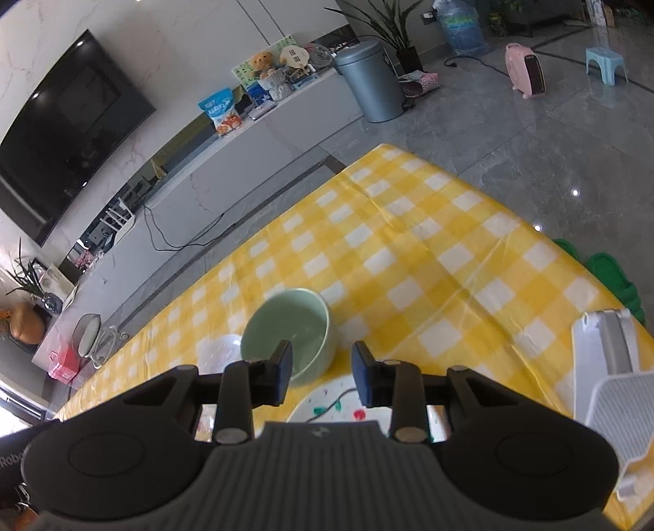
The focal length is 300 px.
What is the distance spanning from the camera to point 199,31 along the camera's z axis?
1.13 meters

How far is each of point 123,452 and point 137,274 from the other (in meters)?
1.88

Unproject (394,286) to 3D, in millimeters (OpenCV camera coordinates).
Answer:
(72, 11, 301)

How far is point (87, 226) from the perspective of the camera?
5.027 ft

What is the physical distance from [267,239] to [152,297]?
1341mm

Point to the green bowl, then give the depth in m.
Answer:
(286,331), 0.306 m

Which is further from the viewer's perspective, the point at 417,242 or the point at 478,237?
the point at 417,242

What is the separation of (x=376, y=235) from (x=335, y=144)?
1.24 metres

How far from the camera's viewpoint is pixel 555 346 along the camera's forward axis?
18.5 cm

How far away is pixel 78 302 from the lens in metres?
1.53

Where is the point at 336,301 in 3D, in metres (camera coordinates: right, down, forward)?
(0.015, 0.028, 0.326)

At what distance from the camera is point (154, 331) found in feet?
1.59

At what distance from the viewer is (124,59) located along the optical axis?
1.05 m

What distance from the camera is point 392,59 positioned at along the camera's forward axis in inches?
56.30

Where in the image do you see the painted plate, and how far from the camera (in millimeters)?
(331, 404), 250 millimeters

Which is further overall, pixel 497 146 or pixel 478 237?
pixel 497 146

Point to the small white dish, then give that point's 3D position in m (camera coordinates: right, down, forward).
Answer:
(217, 351), at (-0.130, 0.095, 0.357)

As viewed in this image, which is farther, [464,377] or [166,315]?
[166,315]

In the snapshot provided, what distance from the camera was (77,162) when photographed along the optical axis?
1.23 metres

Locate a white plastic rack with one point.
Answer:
(613,376)

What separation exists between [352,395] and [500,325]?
13.8cm
